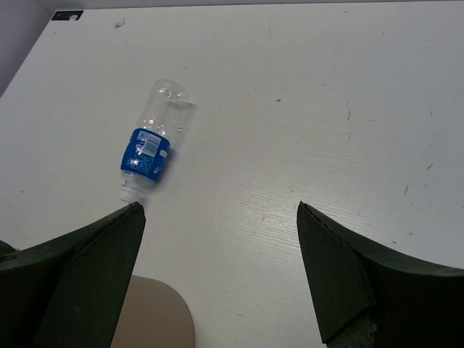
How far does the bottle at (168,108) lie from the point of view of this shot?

roughly 52.9 cm

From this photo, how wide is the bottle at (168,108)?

roughly 6.2 cm

